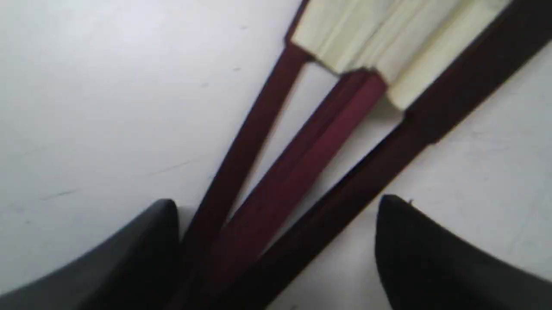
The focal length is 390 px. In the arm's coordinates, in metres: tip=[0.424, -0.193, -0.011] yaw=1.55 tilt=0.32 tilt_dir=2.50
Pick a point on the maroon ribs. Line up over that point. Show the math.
Maroon ribs: pixel (301, 164)
Where the gripper would land: (270, 215)
Error right in the image ≈ 0.011 m
Error up in the image ≈ 0.018 m
Image right, in the arm's axes = (cos(yaw), sin(yaw)) = (cos(1.55), sin(1.55)) = (0.021, 1.000)
Image up, in the arm's axes = (-sin(yaw), cos(yaw)) = (-1.000, 0.021)
Move = error right · image right + error up · image up = 0.011 · (0.021, 1.000) + 0.018 · (-1.000, 0.021) = (-0.018, 0.011) m
Goal = tip + move = (0.424, -0.193) + (-0.018, 0.011) = (0.406, -0.182) m
Distance to move = √((-0.018)² + 0.011²) = 0.021 m
Lined up before the move (within 0.02 m)? 0.021 ≥ 0.02, so no
